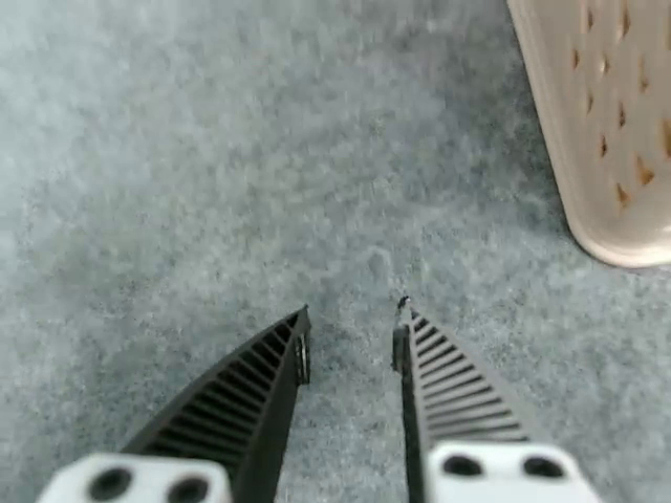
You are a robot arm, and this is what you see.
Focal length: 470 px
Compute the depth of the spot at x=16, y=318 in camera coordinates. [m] Close to 0.200m.
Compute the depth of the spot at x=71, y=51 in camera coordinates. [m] Close to 0.240m.
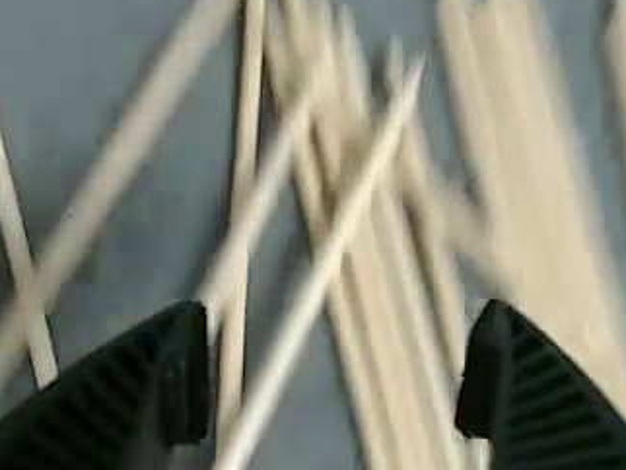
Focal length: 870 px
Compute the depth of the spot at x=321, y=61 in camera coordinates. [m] Close to 0.263m.
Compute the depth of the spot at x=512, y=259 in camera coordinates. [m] Close to 0.240m.
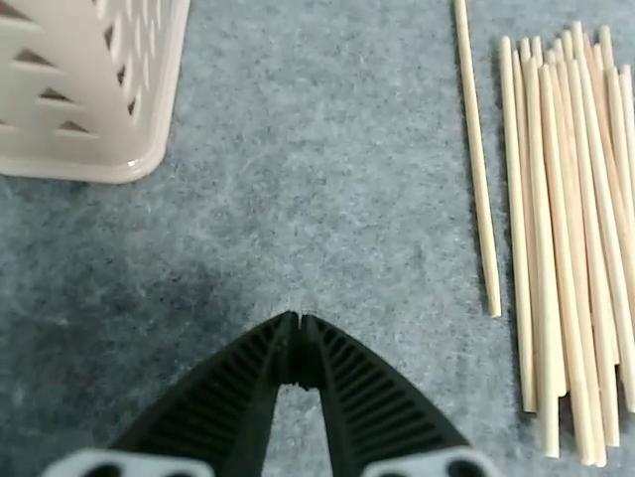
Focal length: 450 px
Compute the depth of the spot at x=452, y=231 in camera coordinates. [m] Close to 0.194m.
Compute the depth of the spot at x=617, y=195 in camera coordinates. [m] Close to 0.209m.
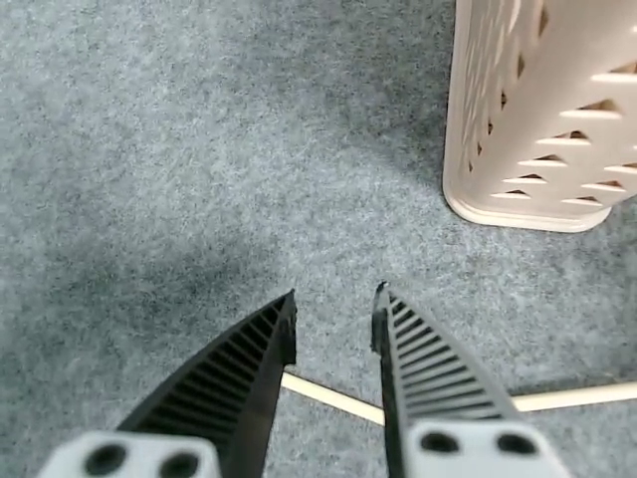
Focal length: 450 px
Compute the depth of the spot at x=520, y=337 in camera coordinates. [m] Close to 0.184m.
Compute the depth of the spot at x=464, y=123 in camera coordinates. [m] Close to 0.182m.
